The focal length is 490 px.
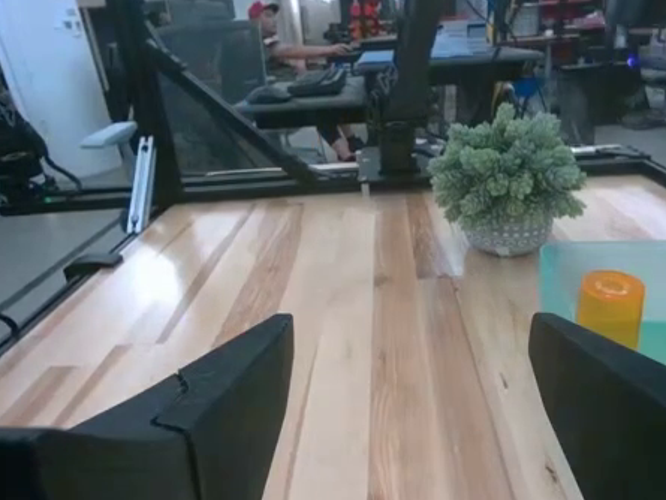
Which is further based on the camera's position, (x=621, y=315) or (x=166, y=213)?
(x=166, y=213)

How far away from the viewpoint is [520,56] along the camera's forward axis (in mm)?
1140

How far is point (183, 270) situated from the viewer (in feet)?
1.84

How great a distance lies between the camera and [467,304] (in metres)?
0.43

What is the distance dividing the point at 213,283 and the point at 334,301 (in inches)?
5.54

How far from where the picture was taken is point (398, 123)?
709 millimetres

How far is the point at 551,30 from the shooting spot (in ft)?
11.13

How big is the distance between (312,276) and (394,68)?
0.32 m

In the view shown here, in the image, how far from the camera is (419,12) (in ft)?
1.89

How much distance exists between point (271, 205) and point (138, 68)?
10.58 inches

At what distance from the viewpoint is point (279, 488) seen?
0.28 m

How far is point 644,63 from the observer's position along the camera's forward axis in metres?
3.44

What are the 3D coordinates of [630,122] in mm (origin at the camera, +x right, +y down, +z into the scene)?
(2283, -981, 3570)

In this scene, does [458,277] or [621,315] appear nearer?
[621,315]

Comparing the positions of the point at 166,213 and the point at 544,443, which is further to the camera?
the point at 166,213

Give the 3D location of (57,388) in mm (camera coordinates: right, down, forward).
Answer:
(-209, 106, 384)

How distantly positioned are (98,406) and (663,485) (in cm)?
37.5

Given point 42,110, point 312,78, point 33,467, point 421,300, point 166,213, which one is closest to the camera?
point 33,467

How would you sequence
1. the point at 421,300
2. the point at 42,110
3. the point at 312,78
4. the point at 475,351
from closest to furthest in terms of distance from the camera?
the point at 475,351, the point at 421,300, the point at 312,78, the point at 42,110

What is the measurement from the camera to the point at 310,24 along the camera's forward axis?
10.019ft

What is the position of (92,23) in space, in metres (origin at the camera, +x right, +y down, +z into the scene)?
(-1.749, -1.652, 3.645)

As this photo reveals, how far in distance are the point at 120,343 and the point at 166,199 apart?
0.39m

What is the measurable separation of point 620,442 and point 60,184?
962mm
